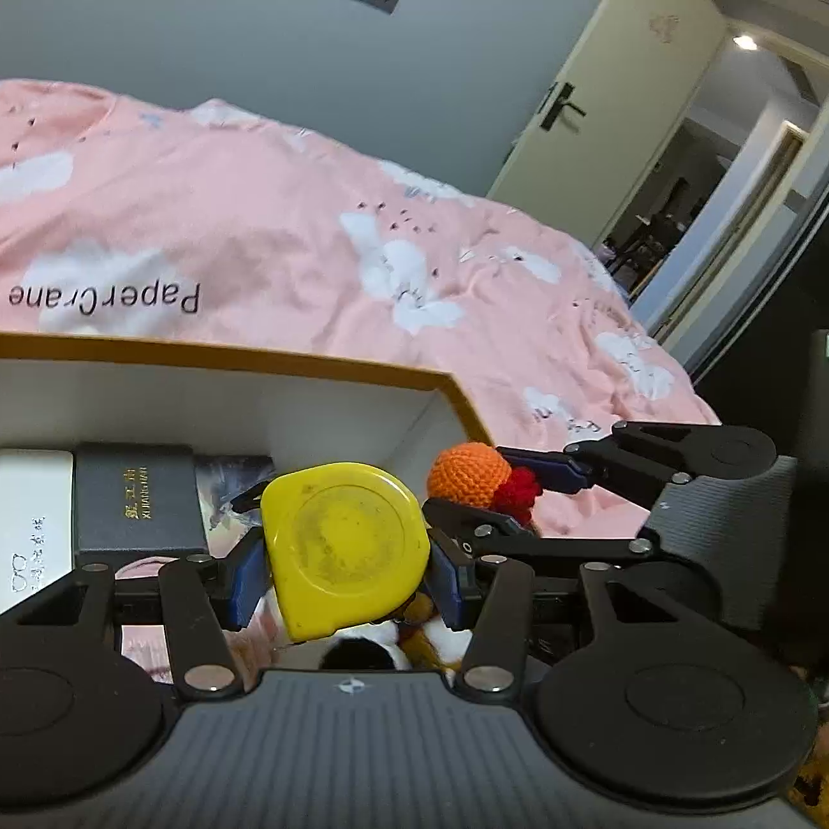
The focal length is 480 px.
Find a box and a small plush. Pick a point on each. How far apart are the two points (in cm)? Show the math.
Box: pixel (10, 389), depth ≈ 20.4 cm
Small plush: pixel (470, 473), depth ≈ 21.1 cm
Difference across the image ≈ 23.7 cm
Depth difference = 21.1 − 20.4 = 0.7 cm
Total distance = √(difference across the image² + depth difference²) = √(23.7² + 0.7²) = 23.7 cm
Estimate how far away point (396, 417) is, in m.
0.335
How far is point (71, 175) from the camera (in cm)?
38.0
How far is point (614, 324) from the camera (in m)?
0.796
